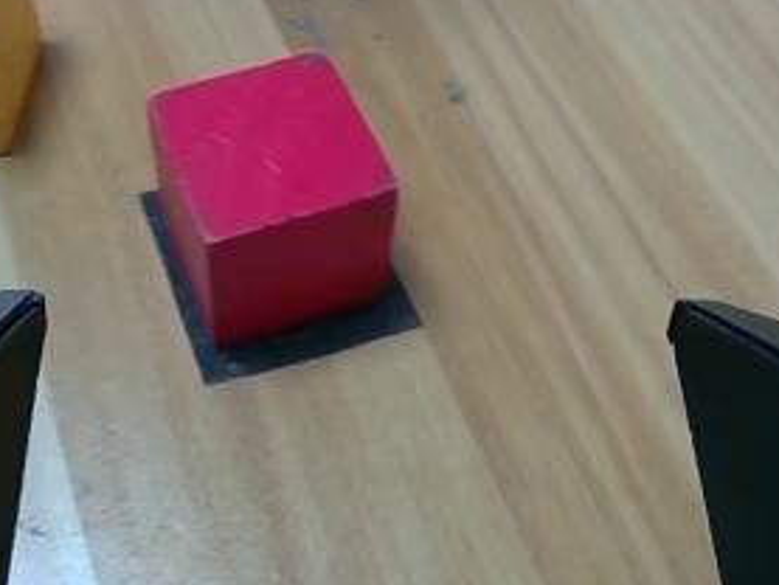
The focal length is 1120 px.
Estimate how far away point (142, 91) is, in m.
0.280
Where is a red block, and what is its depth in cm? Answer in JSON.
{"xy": [277, 189], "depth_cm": 21.2}
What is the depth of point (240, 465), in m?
0.223
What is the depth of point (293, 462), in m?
0.223
